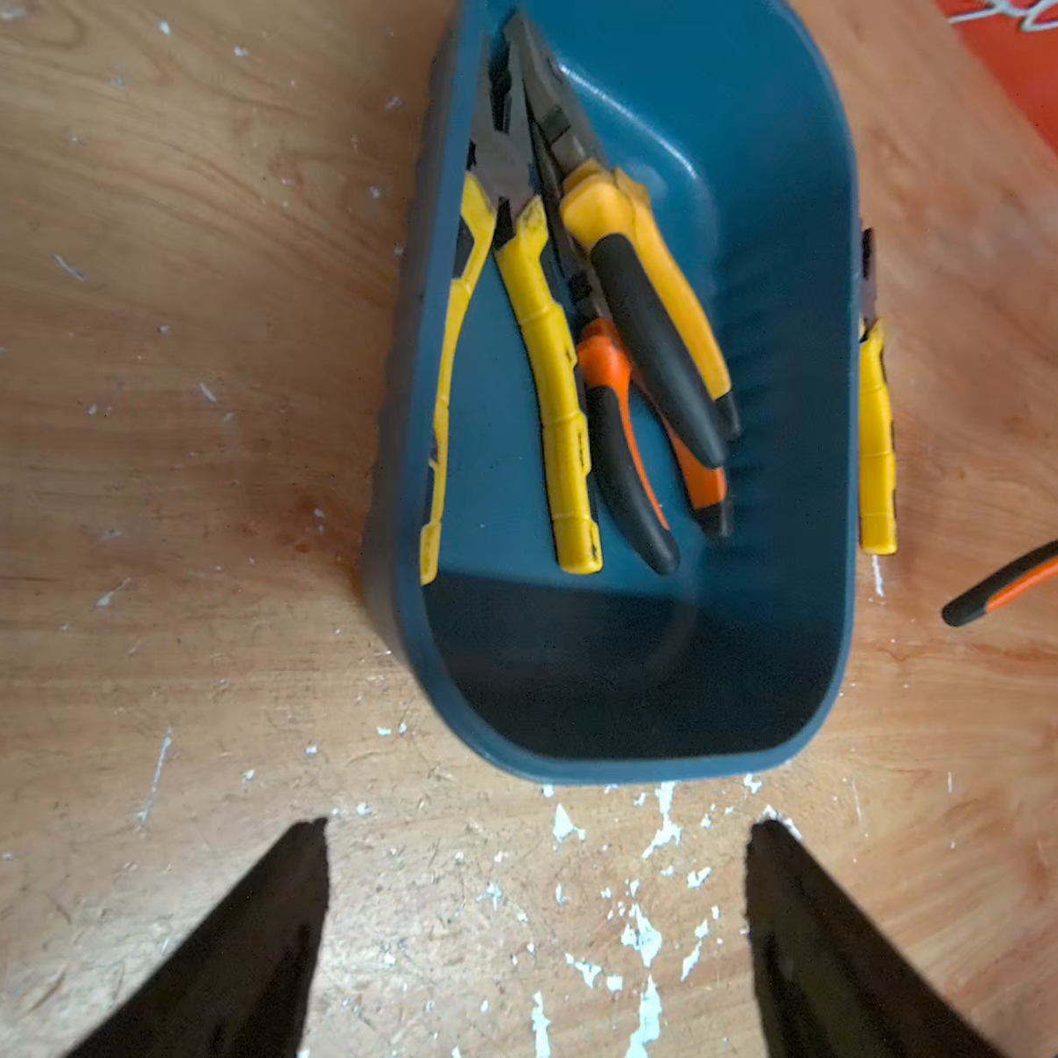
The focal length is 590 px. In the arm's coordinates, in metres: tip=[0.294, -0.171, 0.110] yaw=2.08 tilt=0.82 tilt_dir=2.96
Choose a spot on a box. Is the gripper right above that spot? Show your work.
Box: at (637, 678)
Spot straight below the gripper: (345, 740)
Error right in the picture ≈ 0.108 m
Error up in the picture ≈ 0.009 m
Picture right, in the arm's axes = (cos(yaw), sin(yaw)) = (cos(2.08), sin(2.08)) = (-0.487, 0.873)
Picture up, in the arm's axes = (-sin(yaw), cos(yaw)) = (-0.873, -0.487)
Move = error right * picture right + error up * picture up = 0.108 * (-0.487, 0.873) + 0.009 * (-0.873, -0.487) = (-0.060, 0.090) m
New position = tip + move = (0.294, -0.171) + (-0.060, 0.090) = (0.234, -0.081) m
Length of the move = sqrt((-0.060)^2 + 0.090^2) = 0.108 m
Lined up (within 0.02 m)? 0.108 >= 0.02, so no
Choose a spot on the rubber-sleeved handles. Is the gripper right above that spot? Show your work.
Rubber-sleeved handles: at (552, 441)
Spot straight below the gripper: (345, 740)
Error right in the picture ≈ 0.064 m
Error up in the picture ≈ 0.089 m
Picture right, in the arm's axes = (cos(yaw), sin(yaw)) = (cos(2.08), sin(2.08)) = (-0.487, 0.873)
Picture up, in the arm's axes = (-sin(yaw), cos(yaw)) = (-0.873, -0.487)
Move = error right * picture right + error up * picture up = 0.064 * (-0.487, 0.873) + 0.089 * (-0.873, -0.487) = (-0.109, 0.013) m
New position = tip + move = (0.294, -0.171) + (-0.109, 0.013) = (0.185, -0.158) m
Length of the move = sqrt((-0.109)^2 + 0.013^2) = 0.110 m
Lined up (within 0.02 m)? 0.110 >= 0.02, so no
